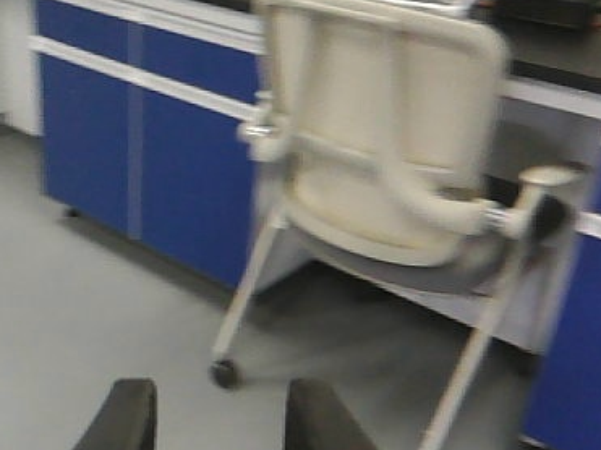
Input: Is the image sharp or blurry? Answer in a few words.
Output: Somewhat blurry
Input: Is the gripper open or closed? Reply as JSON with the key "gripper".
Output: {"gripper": "open"}
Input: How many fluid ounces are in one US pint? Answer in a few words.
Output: 16 US fluid ounces
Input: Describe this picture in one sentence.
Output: A cream chair with a caster on its leg stands on a grey floor in front of a counter with blue cabinets, with two dark gripper fingers at the bottom edge.
Input: Between the surface at [569, 348] and the surface at [125, 196], which is nearer the lens?
Output: the surface at [569, 348]
Input: What's the distance from my viewpoint to the cream wheeled chair at pixel [381, 140]?
Output: approx. 1.26 m
Input: If I'm looking through this camera, how far away is the surface at [76, 348]?
Output: approx. 1.73 m
